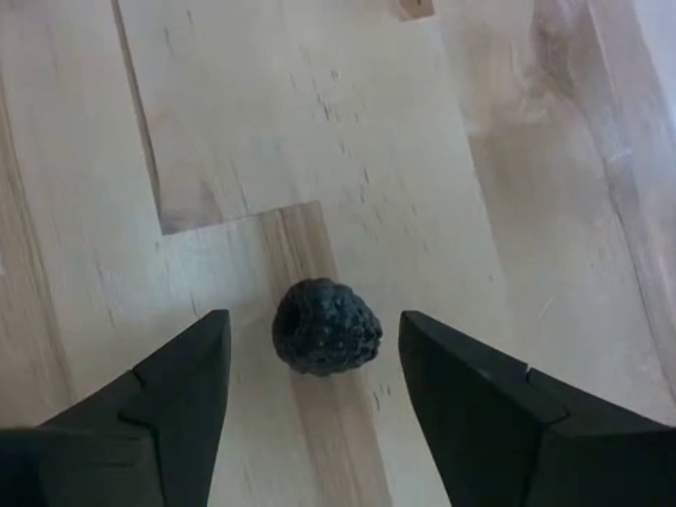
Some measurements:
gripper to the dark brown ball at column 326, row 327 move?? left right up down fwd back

Left: 0.0 in, up: 0.1 in, back: 0.1 in.

